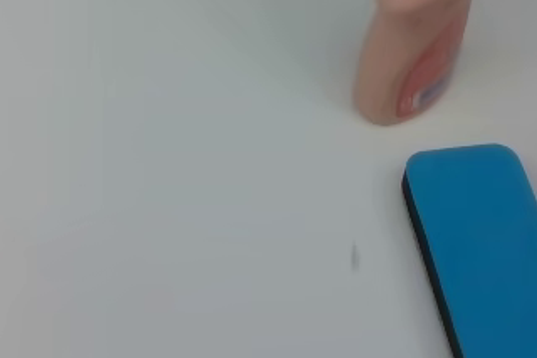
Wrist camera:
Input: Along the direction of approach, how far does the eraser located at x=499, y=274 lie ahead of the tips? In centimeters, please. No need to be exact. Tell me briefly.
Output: To be level with the eraser located at x=499, y=274, the gripper must still advance 25 cm.
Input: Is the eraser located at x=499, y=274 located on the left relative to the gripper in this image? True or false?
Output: False
